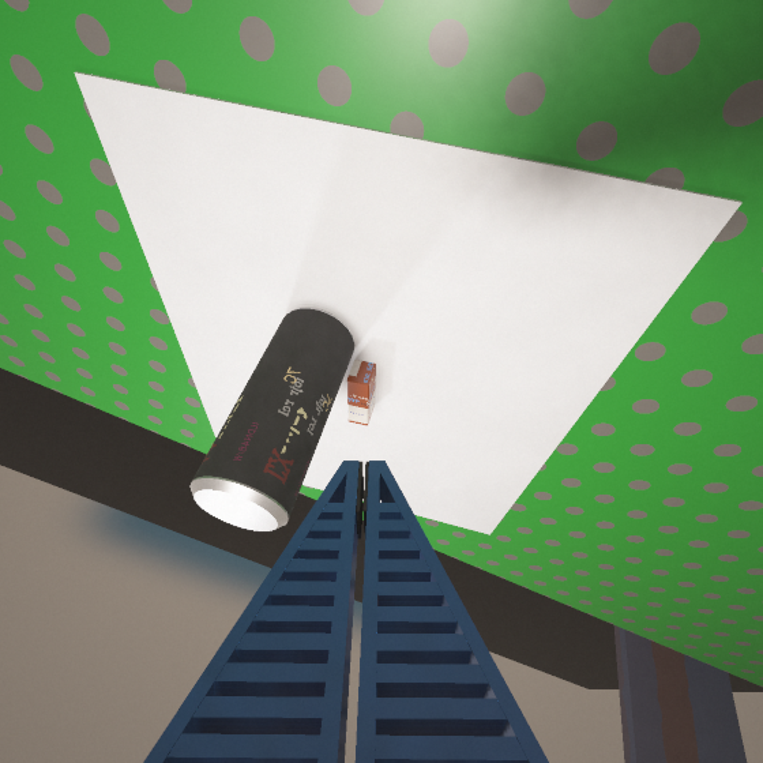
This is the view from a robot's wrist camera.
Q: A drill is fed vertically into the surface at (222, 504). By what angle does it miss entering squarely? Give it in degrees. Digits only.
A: 0
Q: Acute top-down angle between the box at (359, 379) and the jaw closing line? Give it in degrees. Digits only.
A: 87
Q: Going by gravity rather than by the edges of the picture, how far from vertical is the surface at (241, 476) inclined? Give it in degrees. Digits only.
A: 1
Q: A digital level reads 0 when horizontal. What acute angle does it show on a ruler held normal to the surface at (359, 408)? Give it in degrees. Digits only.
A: 90
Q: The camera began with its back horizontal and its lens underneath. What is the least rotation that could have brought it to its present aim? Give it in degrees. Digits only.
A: 52
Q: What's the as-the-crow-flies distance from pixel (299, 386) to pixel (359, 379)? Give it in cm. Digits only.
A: 7
